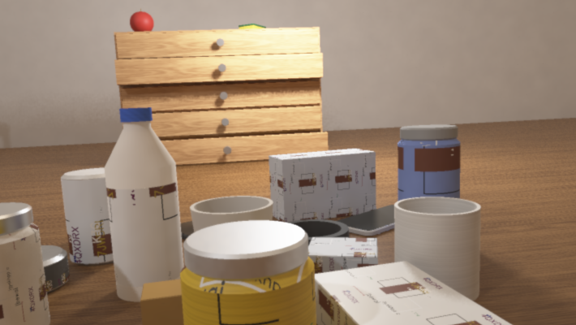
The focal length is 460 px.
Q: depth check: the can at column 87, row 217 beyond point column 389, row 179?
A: No.
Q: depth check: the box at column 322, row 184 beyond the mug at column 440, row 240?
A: Yes.
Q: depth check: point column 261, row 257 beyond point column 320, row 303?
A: No.
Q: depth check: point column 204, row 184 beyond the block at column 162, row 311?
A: Yes.
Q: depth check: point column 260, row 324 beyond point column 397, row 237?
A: No.
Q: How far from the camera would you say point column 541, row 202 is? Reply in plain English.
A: Its depth is about 0.773 metres.
